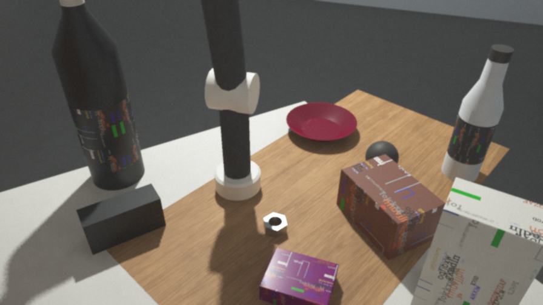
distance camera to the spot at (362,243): 0.613 metres
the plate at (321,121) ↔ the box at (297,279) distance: 0.413 metres
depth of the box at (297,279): 0.528 metres
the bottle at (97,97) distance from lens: 0.601 metres
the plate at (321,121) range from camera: 0.869 metres
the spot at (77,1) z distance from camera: 0.551 metres
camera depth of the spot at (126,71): 2.723 metres
